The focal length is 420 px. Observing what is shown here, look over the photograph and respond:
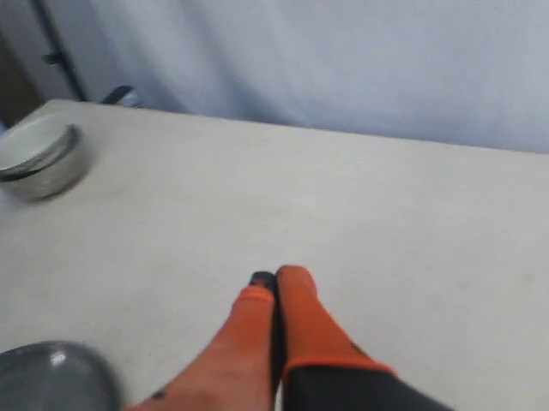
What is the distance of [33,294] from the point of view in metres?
0.524

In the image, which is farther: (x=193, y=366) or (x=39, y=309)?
(x=39, y=309)

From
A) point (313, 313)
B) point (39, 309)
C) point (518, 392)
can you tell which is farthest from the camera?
point (39, 309)

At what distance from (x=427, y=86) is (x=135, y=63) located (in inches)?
21.04

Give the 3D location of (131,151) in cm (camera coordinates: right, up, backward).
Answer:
(-24.1, 6.1, -72.2)

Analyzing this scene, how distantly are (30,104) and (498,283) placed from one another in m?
1.852

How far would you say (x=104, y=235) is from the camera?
1.882 ft

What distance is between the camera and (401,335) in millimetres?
366

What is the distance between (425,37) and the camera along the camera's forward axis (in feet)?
1.441

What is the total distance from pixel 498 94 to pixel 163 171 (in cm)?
46.0

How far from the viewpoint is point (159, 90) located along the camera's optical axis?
2.601ft

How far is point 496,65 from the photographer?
420 mm

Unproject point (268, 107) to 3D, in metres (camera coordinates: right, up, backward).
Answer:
(-0.007, 0.125, -0.654)

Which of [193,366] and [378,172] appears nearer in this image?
[193,366]

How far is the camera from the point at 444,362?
13.42 inches

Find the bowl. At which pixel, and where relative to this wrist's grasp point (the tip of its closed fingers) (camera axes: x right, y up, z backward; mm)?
(42, 156), offset (-335, 78, -499)

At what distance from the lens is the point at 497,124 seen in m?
0.470

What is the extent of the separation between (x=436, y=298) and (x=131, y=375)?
293mm
